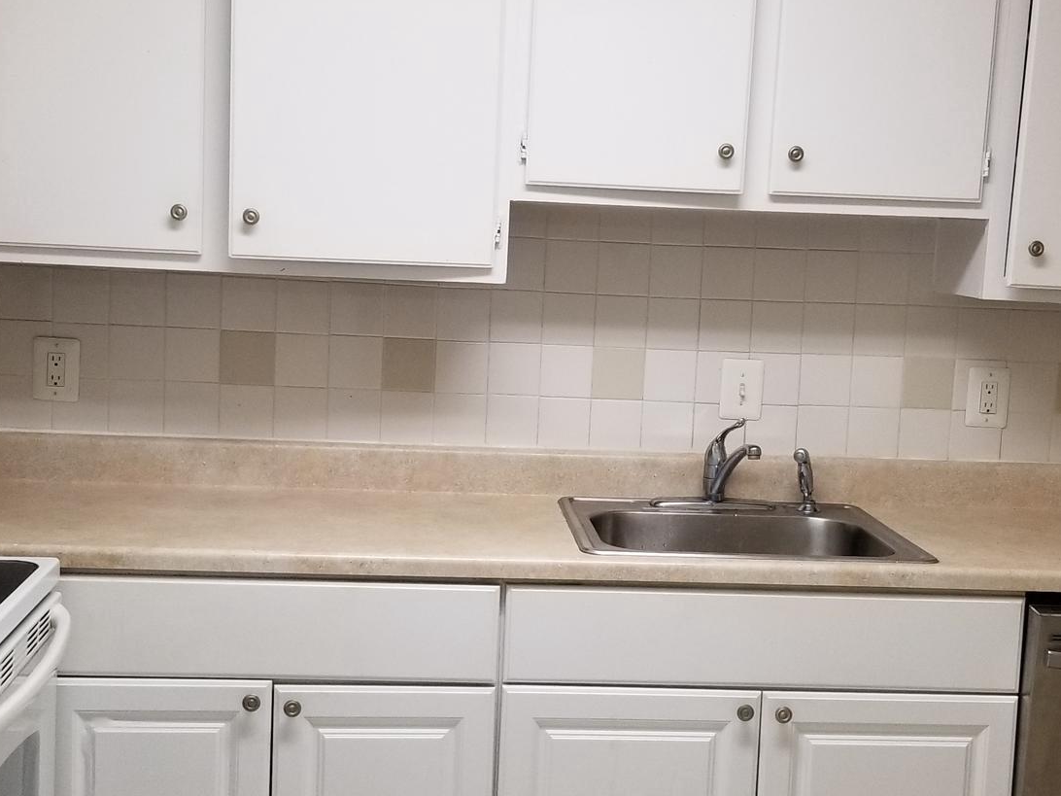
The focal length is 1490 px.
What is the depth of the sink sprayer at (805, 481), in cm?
302.6
